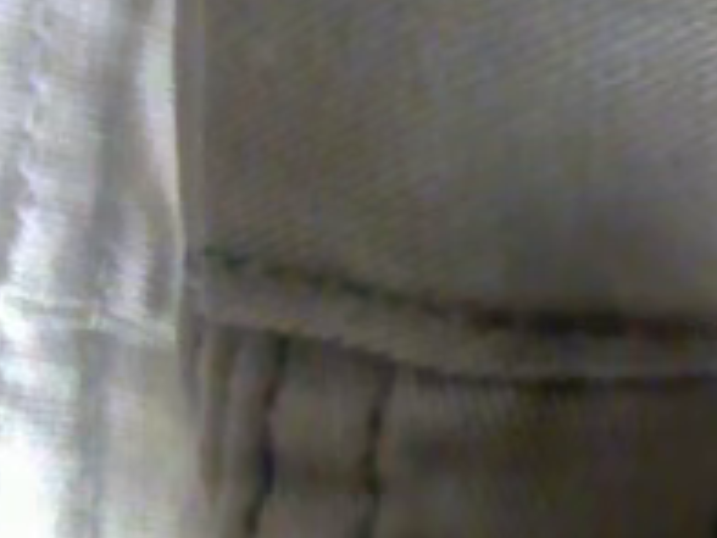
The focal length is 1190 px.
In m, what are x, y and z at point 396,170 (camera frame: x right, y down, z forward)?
(0.003, -0.006, 0.079)

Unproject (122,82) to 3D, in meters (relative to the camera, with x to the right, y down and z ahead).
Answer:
(-0.017, -0.014, 0.096)

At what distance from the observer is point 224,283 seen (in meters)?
0.082

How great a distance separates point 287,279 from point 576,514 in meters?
0.024

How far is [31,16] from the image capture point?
96 mm

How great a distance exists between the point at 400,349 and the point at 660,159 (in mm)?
21

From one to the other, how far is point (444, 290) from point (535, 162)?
0.40 inches

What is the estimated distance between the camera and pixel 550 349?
0.255ft

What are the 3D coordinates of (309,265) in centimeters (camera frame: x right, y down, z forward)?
(-0.3, 0.0, 8.1)

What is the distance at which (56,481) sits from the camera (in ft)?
0.326

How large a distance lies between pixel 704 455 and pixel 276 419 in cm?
2.9

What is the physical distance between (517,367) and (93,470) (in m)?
0.038

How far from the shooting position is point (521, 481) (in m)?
0.078

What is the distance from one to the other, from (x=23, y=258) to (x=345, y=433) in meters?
0.032

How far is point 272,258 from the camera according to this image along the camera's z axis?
0.081 m

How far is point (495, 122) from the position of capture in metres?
0.077

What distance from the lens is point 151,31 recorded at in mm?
96

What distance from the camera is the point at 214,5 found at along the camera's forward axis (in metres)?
0.082
